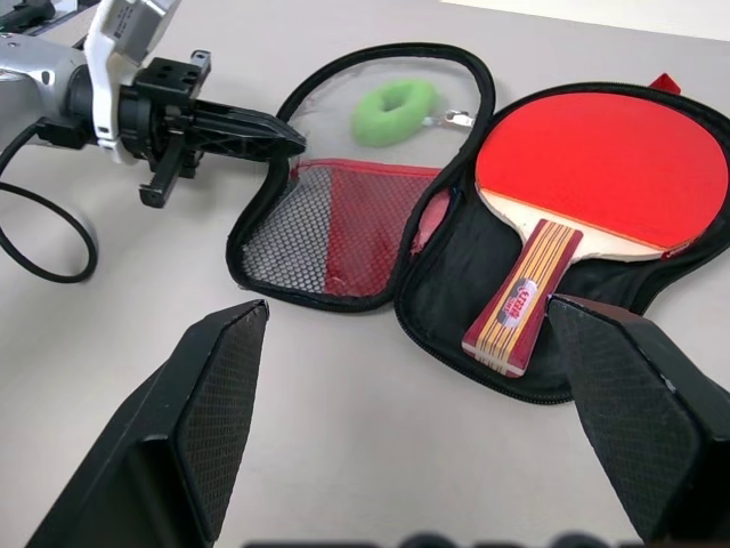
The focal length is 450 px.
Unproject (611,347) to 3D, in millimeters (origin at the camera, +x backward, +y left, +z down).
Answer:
(-80, -45, 13)

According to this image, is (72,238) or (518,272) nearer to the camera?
(518,272)

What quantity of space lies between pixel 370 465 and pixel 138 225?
9.36 inches

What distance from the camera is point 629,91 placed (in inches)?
12.84

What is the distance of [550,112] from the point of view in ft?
1.063

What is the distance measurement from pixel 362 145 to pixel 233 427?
0.299 metres

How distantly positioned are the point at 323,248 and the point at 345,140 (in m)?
0.110

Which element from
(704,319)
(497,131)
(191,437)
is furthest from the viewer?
(497,131)

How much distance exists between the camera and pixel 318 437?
0.729ft

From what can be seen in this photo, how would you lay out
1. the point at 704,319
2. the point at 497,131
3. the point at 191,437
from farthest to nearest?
the point at 497,131, the point at 704,319, the point at 191,437

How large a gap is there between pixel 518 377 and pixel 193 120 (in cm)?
24.4

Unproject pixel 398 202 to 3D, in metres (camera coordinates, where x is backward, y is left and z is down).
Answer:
(-0.302, -0.025, -0.048)

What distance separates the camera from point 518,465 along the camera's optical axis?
207 mm

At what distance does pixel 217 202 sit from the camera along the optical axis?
1.085ft

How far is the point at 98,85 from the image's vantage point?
0.254 metres

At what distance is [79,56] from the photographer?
0.896ft

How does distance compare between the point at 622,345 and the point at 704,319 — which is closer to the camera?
the point at 622,345

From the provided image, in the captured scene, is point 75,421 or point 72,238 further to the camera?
point 72,238

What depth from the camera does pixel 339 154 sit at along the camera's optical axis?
0.346 metres

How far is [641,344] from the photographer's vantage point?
0.074 m

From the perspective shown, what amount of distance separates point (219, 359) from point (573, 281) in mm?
230

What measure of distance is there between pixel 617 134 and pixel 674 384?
0.970ft

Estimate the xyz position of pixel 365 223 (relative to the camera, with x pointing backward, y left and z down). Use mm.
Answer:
(-297, -2, -34)
